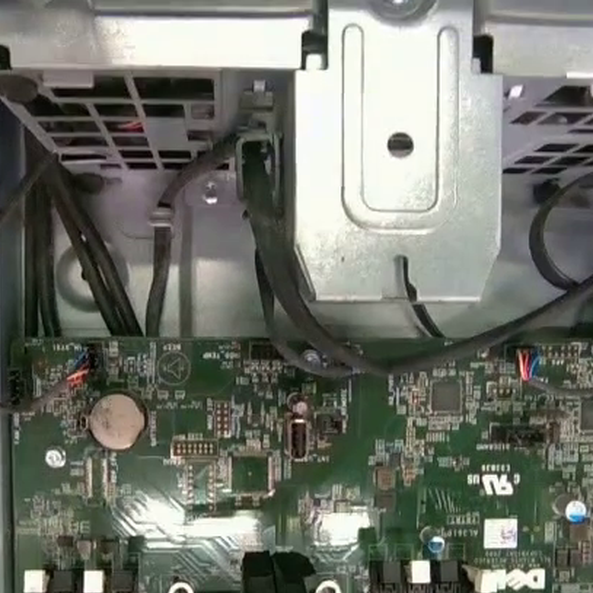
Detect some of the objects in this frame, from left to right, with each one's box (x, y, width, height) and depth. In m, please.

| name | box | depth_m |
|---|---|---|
| black cable | [22, 185, 19, 152] | 0.225 |
| black cable | [31, 184, 32, 154] | 0.225 |
| black cable | [48, 168, 95, 169] | 0.218 |
| silver coin cell battery | [89, 393, 58, 59] | 0.208 |
| black cable | [144, 133, 93, 204] | 0.196 |
| silver metal bracket | [284, 0, 219, 302] | 0.134 |
| black cable | [402, 258, 44, 80] | 0.221 |

